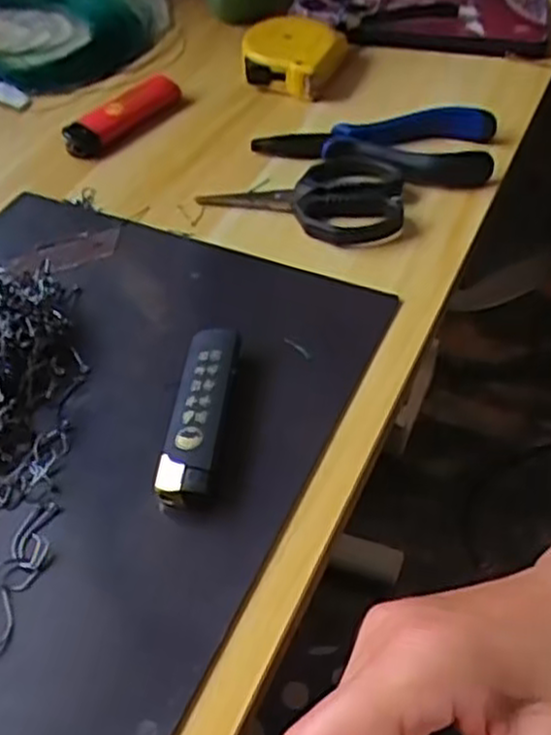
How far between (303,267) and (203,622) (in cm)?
17.8

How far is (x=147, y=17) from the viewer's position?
1.711 feet

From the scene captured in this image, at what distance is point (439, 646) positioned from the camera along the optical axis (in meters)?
0.214

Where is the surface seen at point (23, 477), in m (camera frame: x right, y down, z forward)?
(-0.090, 0.039, 0.276)

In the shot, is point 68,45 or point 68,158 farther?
point 68,45

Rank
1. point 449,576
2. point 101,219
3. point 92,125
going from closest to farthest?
point 101,219 → point 92,125 → point 449,576

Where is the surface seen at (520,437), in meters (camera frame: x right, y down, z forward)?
(0.419, 0.119, 1.302)

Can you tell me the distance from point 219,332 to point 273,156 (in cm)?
14.2

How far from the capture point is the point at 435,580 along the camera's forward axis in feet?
3.819

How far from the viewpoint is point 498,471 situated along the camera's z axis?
125.6 cm

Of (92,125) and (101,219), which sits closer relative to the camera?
(101,219)

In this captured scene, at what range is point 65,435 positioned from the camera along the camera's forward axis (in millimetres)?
289

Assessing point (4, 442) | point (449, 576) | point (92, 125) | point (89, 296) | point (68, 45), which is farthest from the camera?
point (449, 576)

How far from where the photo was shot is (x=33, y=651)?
234mm

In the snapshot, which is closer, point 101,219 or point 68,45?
point 101,219

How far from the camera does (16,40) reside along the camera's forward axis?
510mm

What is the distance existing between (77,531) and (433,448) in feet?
3.487

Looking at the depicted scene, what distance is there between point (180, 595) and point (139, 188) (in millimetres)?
226

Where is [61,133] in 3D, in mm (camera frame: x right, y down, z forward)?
(-113, -123, 419)

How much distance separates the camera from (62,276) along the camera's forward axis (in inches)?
13.66

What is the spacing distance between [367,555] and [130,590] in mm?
912

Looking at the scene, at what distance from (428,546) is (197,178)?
93.8 cm

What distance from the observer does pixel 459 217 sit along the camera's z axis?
0.375 m
